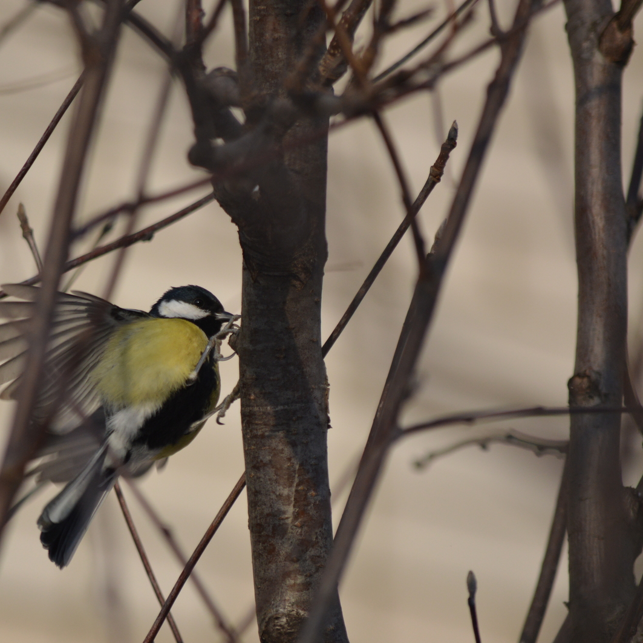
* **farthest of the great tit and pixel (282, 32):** The great tit
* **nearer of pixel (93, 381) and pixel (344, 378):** Pixel (93, 381)
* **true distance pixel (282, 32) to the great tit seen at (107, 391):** 9.6 inches
